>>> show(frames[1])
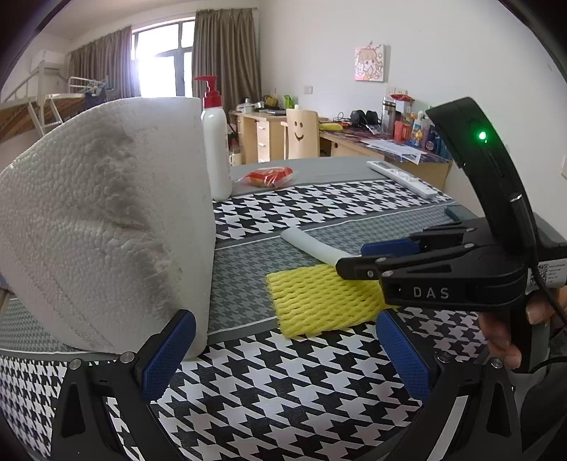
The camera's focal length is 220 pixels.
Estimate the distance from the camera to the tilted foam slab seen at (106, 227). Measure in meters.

0.064 meters

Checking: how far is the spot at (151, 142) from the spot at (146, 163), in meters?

0.012 meters

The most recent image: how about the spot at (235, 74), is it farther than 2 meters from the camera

yes

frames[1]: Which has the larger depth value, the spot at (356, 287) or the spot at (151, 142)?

the spot at (356, 287)

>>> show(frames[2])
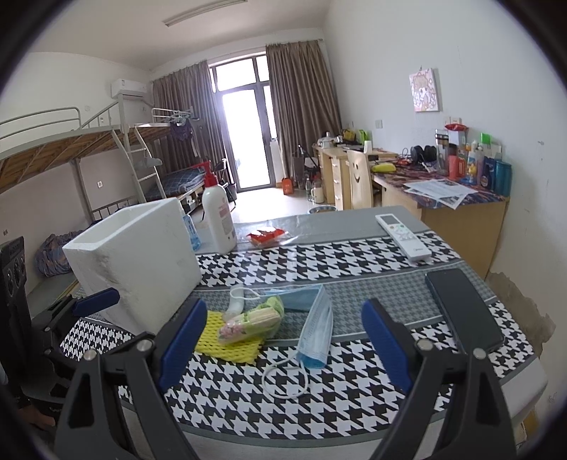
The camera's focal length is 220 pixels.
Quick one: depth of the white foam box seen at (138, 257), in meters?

0.245 meters

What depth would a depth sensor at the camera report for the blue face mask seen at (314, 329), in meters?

0.226 meters

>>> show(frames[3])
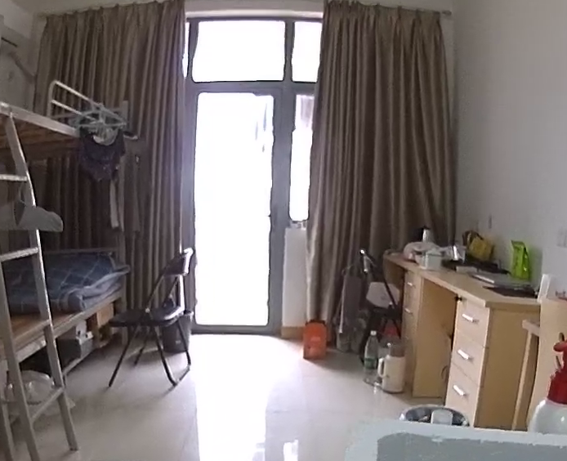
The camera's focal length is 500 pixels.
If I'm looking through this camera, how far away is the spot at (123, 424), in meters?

2.259 meters

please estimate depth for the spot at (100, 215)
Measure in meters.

3.805 meters

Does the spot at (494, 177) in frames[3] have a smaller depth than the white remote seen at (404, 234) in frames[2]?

no

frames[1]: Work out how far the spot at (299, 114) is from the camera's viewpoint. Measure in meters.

1.020 meters

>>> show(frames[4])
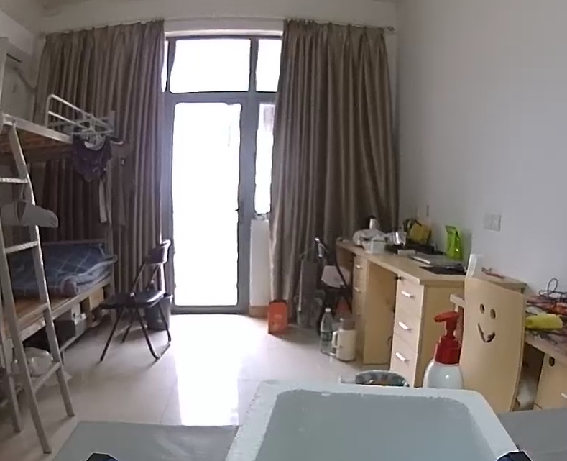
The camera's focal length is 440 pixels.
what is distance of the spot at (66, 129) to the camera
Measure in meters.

2.743 meters

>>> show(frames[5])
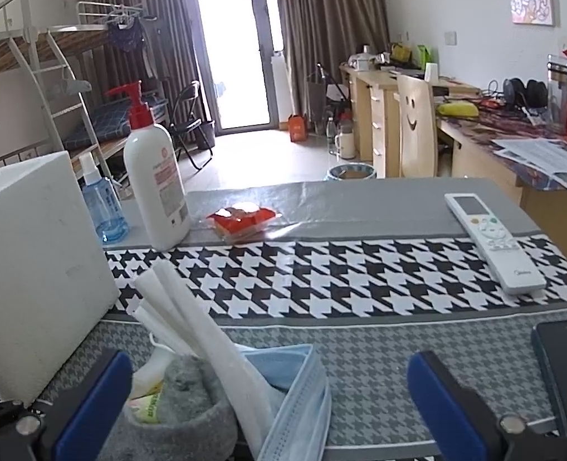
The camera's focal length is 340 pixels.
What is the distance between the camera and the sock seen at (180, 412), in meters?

0.142 meters

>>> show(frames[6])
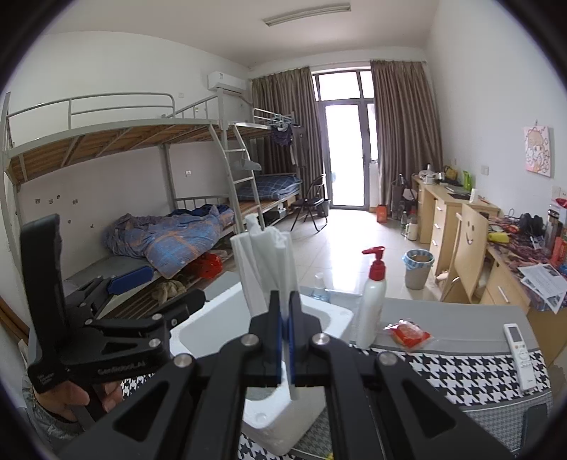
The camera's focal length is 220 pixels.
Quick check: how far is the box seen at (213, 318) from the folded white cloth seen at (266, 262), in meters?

0.197 meters

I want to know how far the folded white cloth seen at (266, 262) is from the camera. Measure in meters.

0.124 meters

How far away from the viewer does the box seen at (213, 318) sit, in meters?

0.274 meters

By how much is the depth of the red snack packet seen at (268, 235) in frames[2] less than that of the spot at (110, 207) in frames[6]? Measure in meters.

1.262 meters

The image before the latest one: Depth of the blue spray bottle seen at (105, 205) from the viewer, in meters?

0.418 meters

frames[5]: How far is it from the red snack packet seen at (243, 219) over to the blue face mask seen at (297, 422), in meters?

0.258 meters

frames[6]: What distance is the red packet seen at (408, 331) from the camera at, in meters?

0.346 meters

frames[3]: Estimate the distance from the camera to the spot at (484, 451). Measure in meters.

0.257 meters

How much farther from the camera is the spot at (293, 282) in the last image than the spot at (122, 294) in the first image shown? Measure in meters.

0.034 meters

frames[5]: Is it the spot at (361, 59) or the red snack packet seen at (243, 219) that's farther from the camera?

the spot at (361, 59)

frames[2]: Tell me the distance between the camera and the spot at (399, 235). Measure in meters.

0.384 meters

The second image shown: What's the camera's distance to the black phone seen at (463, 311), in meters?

0.202 meters

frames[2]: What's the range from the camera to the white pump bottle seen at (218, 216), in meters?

0.427 meters

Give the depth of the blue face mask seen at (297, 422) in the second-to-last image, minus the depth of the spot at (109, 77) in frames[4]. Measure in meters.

-3.563 meters

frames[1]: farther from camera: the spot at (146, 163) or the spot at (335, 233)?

the spot at (335, 233)

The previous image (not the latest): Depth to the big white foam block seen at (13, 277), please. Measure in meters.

0.198 meters

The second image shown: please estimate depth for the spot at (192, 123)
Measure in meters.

3.046 meters

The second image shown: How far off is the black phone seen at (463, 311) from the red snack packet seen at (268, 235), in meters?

0.385 meters

